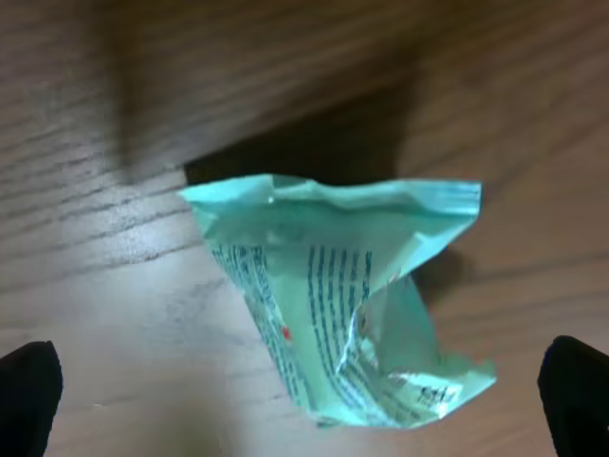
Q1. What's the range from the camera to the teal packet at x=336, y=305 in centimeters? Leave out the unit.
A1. 11.1

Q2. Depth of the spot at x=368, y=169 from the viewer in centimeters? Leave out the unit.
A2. 14.4

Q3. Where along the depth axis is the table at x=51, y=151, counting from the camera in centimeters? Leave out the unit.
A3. 12.3

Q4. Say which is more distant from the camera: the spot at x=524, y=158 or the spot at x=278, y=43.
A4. spot at x=524, y=158

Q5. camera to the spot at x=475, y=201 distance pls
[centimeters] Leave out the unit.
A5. 10.6

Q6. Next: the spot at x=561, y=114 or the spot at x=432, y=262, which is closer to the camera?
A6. spot at x=561, y=114

